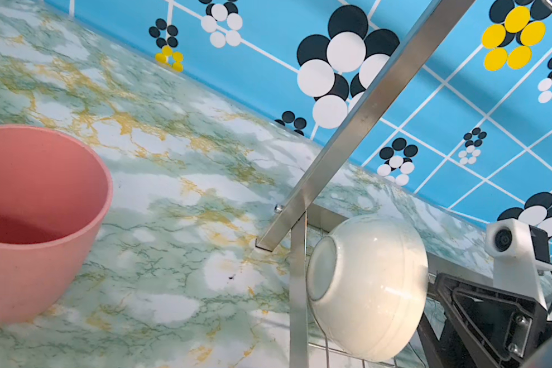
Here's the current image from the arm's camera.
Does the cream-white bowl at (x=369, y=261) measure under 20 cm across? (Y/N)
Y
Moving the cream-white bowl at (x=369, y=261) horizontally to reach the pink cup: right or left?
left
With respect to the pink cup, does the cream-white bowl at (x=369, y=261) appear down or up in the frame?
down
